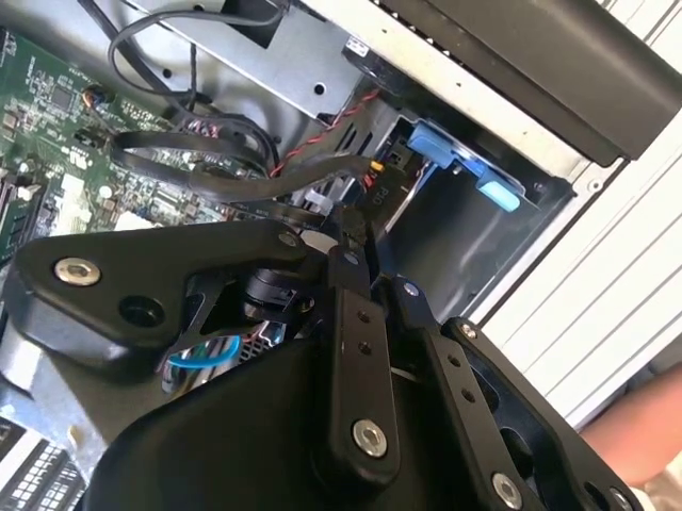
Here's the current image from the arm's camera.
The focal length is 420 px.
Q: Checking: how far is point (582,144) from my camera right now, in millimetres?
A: about 139 mm
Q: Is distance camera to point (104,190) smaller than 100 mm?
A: nope
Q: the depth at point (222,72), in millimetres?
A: about 272 mm
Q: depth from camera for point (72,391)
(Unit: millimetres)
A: about 63 mm
